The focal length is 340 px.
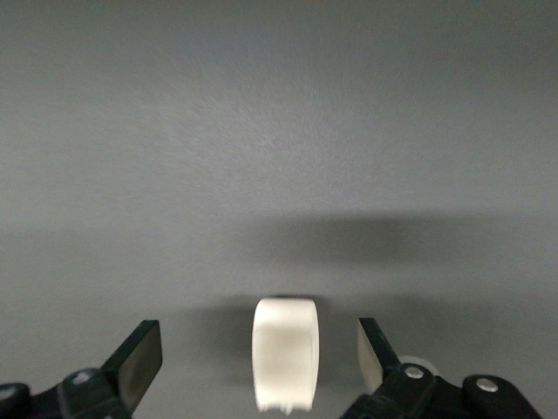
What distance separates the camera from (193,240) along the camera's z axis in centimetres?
22.6

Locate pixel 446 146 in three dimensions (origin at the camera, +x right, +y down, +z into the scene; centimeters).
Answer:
(10.3, -4.2, 20.9)

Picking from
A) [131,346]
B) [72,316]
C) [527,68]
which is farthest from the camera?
[72,316]

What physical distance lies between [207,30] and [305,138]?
0.09 m

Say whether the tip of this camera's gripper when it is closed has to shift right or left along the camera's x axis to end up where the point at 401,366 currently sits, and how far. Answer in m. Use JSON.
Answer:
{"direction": "right", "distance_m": 0.050}

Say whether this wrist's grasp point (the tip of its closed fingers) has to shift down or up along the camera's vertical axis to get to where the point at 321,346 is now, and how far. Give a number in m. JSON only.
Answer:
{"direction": "down", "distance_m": 0.026}

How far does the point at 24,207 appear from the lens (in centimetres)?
23.4

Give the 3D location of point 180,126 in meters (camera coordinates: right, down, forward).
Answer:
(-0.066, -0.057, 0.221)

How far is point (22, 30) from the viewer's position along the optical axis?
22.3 cm

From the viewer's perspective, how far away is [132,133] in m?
0.22

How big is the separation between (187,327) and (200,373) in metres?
0.03

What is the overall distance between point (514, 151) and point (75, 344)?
0.32m

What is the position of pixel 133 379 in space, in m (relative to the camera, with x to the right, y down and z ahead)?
(-0.055, 0.061, 0.124)

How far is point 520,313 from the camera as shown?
8.39 inches

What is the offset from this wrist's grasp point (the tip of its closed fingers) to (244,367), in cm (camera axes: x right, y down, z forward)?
(-1.5, 4.3, 6.6)

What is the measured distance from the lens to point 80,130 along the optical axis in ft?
0.74

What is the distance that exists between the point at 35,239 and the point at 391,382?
9.75 inches

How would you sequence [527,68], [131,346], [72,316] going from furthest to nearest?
[72,316]
[527,68]
[131,346]

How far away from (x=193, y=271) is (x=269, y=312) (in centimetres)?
6.5

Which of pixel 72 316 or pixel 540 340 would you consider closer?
pixel 540 340

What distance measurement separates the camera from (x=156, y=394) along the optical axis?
0.24 m

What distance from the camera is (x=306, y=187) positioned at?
0.713ft

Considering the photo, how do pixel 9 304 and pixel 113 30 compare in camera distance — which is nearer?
pixel 113 30

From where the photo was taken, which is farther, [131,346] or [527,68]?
[527,68]

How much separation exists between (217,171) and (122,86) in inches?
3.33

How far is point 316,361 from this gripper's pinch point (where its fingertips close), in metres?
0.06

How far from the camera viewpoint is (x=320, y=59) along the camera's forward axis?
21.0 centimetres
